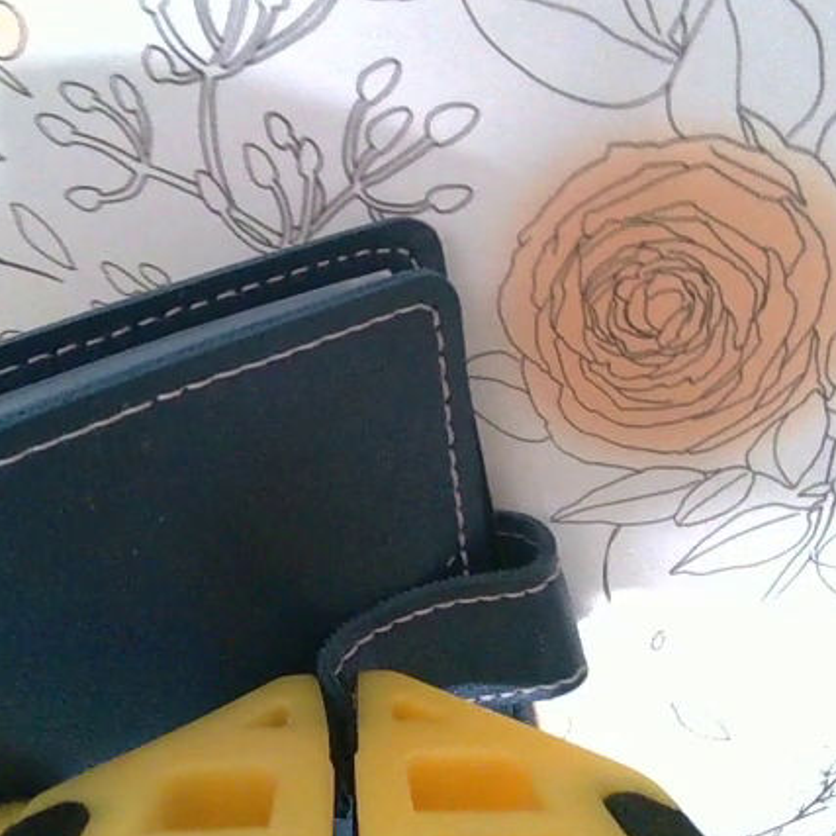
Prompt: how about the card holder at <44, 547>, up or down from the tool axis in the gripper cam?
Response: up

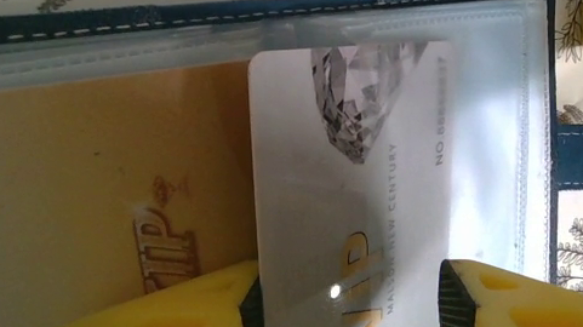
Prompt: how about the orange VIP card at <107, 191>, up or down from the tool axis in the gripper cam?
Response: up

